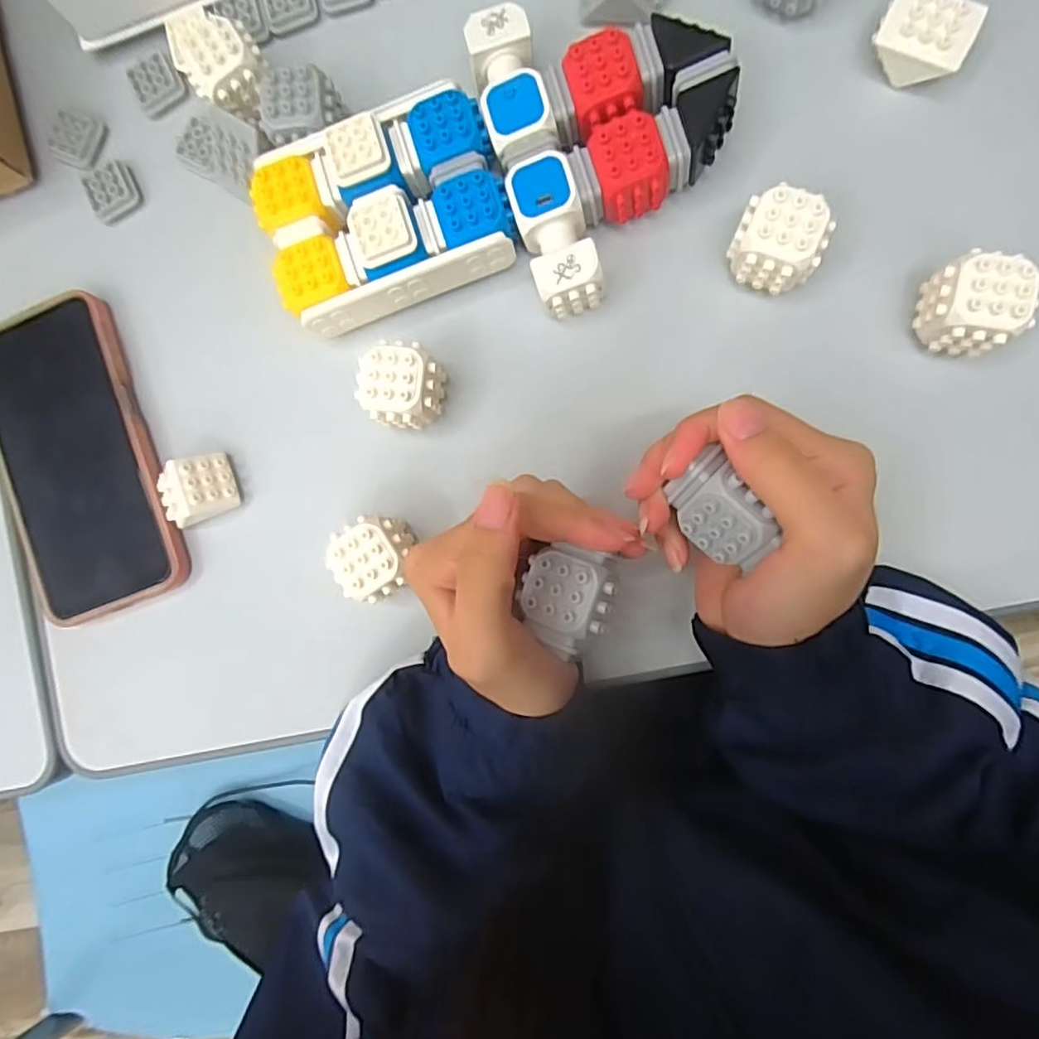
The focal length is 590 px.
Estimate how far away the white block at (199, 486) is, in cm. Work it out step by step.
Edge pixels: (160, 500), (236, 475)
Physical size: about 4.1 cm
Apparent size = sqrt((236 - 160)^2 + (500 - 475)^2) = 80 px
Distance = focal length * physical size / apparent size = 590 * 4.1 / 80 = 30.2 cm
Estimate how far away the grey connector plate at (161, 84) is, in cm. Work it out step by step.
Edge pixels: (140, 59), (172, 109)
Physical size: about 3.3 cm
Apparent size = sqrt((172 - 140)^2 + (109 - 59)^2) = 59 px
Distance = focal length * physical size / apparent size = 590 * 3.3 / 59 = 33.0 cm
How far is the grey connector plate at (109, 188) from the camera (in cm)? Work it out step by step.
Edge pixels: (100, 163), (124, 218)
Physical size: about 3.3 cm
Apparent size = sqrt((124 - 100)^2 + (218 - 163)^2) = 60 px
Distance = focal length * physical size / apparent size = 590 * 3.3 / 60 = 32.5 cm
